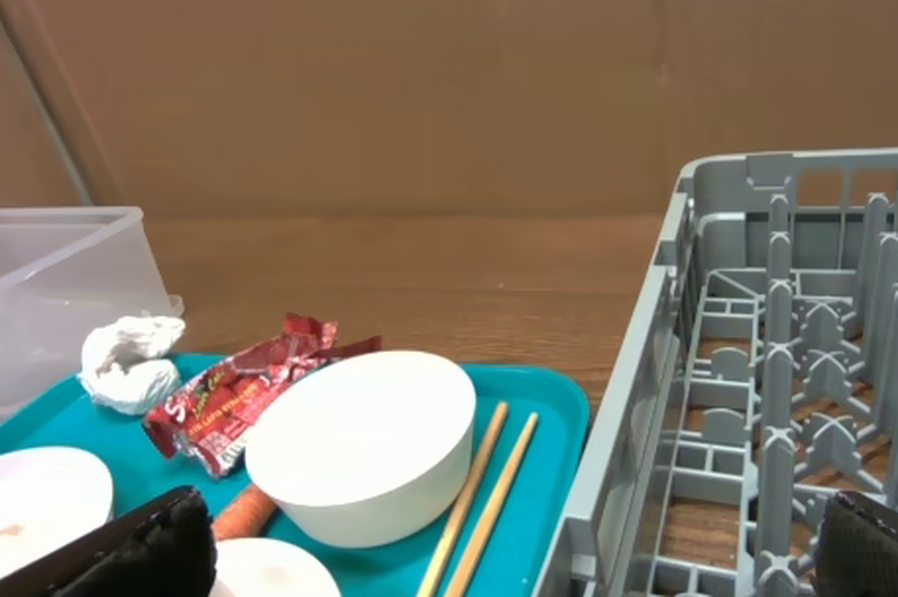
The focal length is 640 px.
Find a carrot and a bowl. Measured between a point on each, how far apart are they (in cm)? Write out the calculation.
Carrot: pixel (240, 519), depth ≈ 32.0 cm
Bowl: pixel (358, 448), depth ≈ 32.6 cm
Difference in the image plane ≈ 6.8 cm
Depth difference = 32.6 - 32.0 = 0.6 cm
Distance = √(difference in the image plane² + depth difference²) = √(6.8² + 0.6²) = 6.8 cm
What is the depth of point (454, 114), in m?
0.654
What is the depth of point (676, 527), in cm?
29.9
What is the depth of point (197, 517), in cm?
9.2
